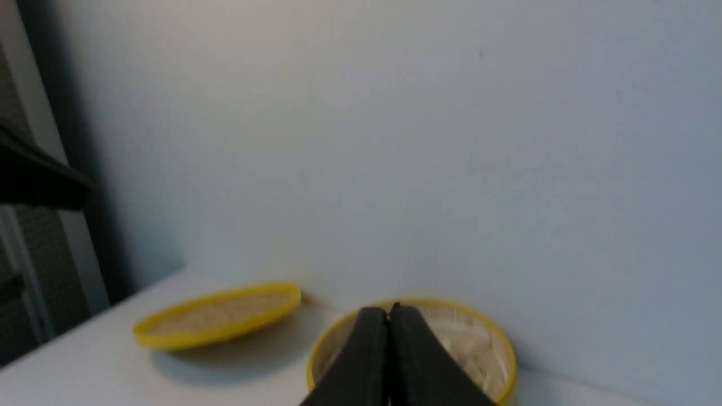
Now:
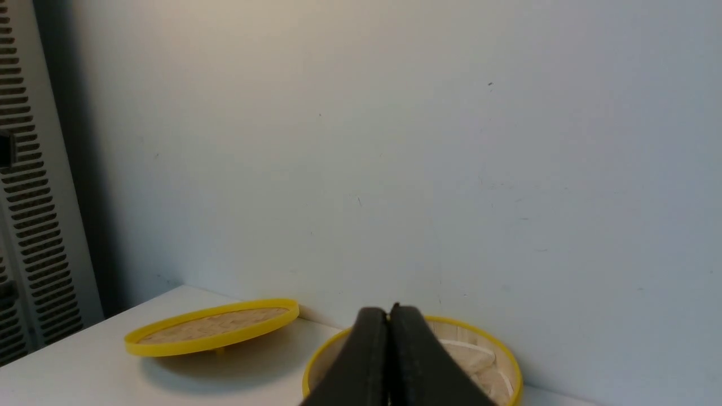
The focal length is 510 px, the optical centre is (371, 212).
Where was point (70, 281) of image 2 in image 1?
[74, 271]
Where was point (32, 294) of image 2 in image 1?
[40, 286]
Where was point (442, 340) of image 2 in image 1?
[440, 324]
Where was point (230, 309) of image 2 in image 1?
[234, 296]
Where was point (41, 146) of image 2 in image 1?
[35, 140]
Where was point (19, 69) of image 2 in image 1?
out of view
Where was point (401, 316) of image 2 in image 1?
on the gripper
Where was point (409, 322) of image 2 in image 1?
on the gripper
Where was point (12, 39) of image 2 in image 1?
out of view
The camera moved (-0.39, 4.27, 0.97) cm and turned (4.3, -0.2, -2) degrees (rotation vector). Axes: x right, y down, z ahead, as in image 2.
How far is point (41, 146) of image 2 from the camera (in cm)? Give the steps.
In image 1: (35, 140)
Lens distortion: small
Corrected for the turn = (35, 140) rotated by (-4.3, 0.2, 2) degrees = (42, 167)
Disparity in y = 167 - 146 = 21 px
Pixels from centre = 167 - 212 = -45 px
Depth = (focal length × move down - pixels from centre × move ahead) / disparity = (510 × 4.27 - (-45) × 0.97) / 21 = (2177.7 - (-43.65)) / 21 = 2221.35 / 21 = 105.8 cm
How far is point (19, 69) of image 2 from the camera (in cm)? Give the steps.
In image 1: out of view, so can't triangulate
Depth by eye ≈ 100.2 cm
